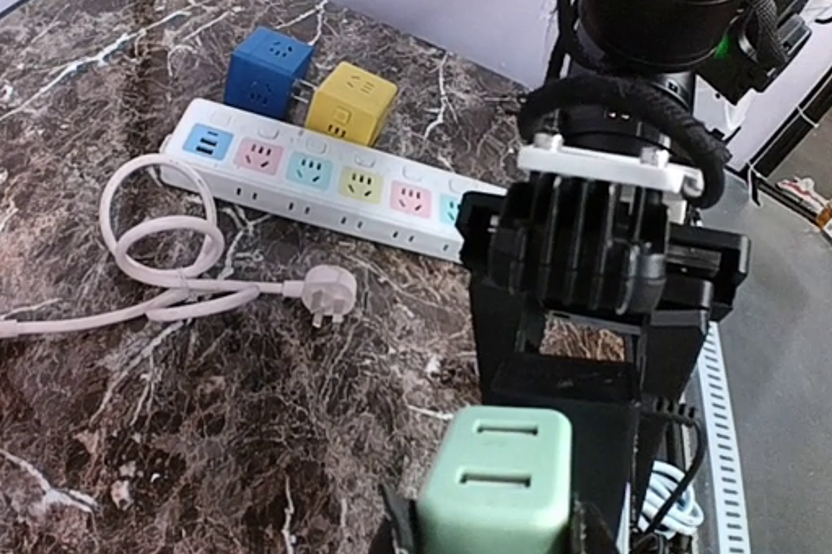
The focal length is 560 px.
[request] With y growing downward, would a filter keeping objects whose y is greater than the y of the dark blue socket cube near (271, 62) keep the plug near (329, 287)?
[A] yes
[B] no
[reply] A
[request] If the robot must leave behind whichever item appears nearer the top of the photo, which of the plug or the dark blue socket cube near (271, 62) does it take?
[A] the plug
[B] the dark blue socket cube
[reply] A
